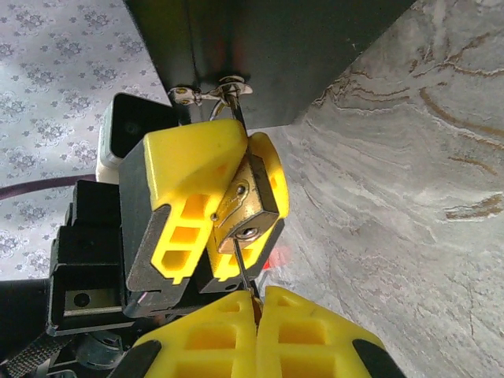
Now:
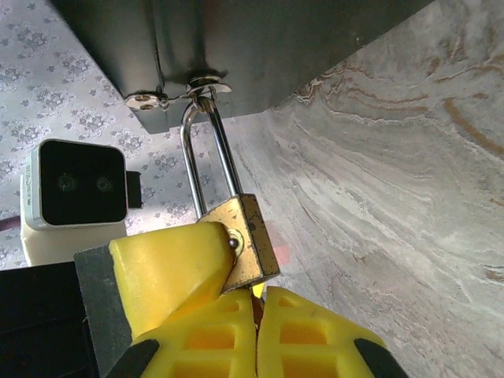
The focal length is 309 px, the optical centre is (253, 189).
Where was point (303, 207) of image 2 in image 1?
[309, 196]
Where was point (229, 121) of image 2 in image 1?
hidden
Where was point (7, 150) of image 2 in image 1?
[31, 145]
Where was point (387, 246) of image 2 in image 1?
[377, 213]
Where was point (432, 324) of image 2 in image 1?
[409, 271]
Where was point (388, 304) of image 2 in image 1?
[376, 265]
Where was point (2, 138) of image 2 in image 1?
[29, 133]
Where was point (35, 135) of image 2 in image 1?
[59, 133]
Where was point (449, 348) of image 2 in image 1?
[421, 288]
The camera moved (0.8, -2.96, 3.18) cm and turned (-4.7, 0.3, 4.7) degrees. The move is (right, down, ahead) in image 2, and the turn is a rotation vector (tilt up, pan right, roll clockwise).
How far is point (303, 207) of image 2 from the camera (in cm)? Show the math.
In image 1: (309, 196)
Lens distortion: small
With the camera's turn undone = (309, 196) rotated by (4.7, -0.3, -4.7) degrees = (307, 166)
Disparity in y = 166 - 207 = -41 px
Pixels from centre = 166 - 189 = -23 px
Depth = (focal length * move down - pixels from centre * move ahead) / disparity = (309 * (-2.96) - (-23) * 3.18) / (-41) = (-914.64 - (-73.14)) / (-41) = -841.5 / (-41) = 20.5 cm
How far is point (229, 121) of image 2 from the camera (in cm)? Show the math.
In image 1: hidden, so can't triangulate
Depth by eye ~ 38.0 cm
